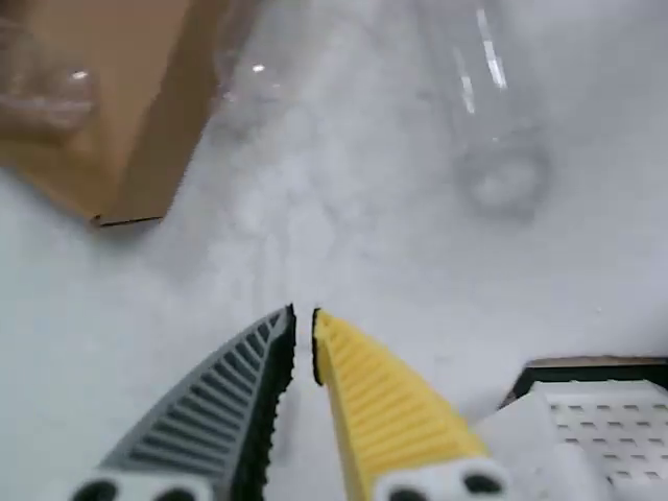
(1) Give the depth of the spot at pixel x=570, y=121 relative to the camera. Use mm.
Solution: 209 millimeters
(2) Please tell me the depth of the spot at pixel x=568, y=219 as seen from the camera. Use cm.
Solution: 21.2 centimeters
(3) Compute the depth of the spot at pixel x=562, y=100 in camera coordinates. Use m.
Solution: 0.210 meters
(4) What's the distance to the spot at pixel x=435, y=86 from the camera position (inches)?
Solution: 9.0 inches
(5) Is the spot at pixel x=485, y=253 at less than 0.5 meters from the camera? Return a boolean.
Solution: true
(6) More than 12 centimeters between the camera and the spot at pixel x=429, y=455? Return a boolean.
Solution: false
